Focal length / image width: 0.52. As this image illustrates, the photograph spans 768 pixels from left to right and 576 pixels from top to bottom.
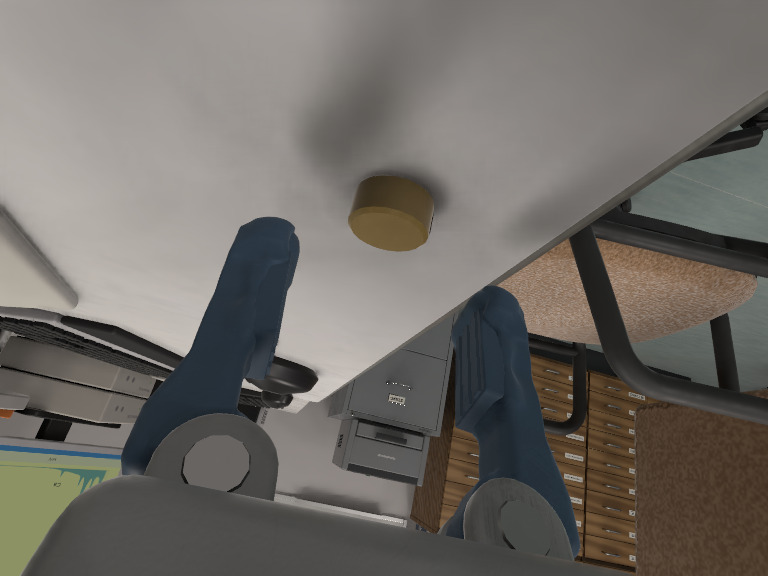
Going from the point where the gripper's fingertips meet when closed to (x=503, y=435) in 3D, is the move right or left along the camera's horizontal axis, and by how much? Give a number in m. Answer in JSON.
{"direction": "right", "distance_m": 0.026}

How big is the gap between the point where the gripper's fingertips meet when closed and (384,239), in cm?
1.6

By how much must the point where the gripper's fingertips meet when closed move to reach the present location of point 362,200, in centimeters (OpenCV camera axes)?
(-0.5, -2.4, -0.4)

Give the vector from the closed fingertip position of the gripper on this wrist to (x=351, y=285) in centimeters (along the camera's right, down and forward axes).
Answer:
(-1.6, -0.1, 8.8)

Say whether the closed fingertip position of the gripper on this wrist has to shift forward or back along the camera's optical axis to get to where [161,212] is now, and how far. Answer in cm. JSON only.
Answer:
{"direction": "forward", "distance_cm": 5.4}

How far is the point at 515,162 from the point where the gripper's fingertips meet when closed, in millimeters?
49

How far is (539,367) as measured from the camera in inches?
92.24

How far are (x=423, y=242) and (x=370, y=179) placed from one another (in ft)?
0.081

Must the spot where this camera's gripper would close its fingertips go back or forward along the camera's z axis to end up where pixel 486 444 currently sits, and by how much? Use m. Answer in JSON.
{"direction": "back", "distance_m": 0.031}

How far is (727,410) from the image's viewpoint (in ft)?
1.592

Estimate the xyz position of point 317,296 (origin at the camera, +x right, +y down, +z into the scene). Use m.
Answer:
(-0.038, 0.005, 0.239)

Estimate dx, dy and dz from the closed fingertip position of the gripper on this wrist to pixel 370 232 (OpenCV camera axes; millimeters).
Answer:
(-3, -16, 4)

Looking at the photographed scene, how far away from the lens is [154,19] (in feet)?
0.288

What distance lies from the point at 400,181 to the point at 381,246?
0.079ft

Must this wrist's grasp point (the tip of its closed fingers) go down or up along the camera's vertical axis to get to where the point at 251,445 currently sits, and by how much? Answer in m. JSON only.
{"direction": "down", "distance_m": 0.025}

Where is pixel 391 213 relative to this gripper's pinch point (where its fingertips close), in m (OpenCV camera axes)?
(0.003, -0.020, -0.008)

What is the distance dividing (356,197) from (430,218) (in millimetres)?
23

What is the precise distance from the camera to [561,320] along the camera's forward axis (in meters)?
0.884

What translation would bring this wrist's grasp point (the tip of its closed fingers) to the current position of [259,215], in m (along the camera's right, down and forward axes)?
(-0.047, -0.027, 0.038)

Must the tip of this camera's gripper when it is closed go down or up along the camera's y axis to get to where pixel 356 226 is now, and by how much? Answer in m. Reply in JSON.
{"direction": "up", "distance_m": 0.018}
